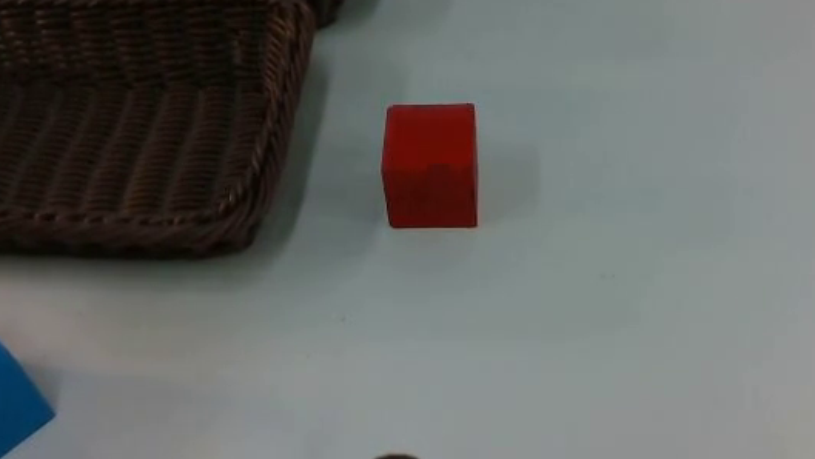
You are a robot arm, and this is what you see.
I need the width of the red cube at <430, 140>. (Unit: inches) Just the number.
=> 1.9
